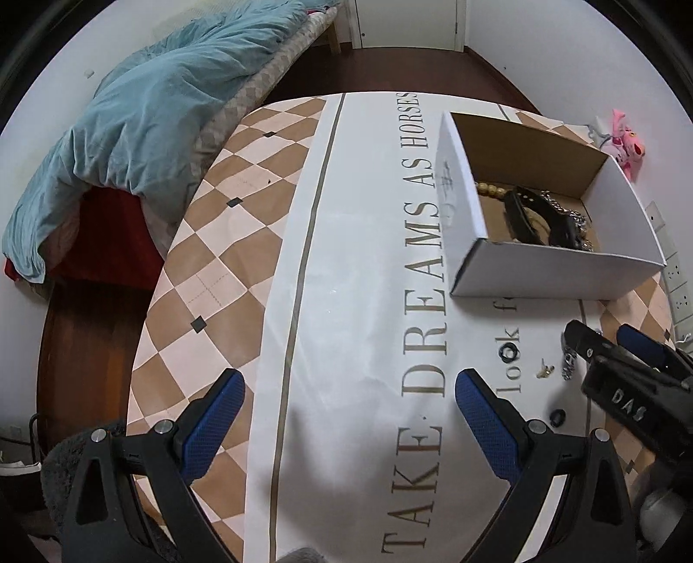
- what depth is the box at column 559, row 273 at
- 4.8 inches.
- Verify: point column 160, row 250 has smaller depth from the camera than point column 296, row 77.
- Yes.
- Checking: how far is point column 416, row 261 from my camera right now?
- 7.3 inches.
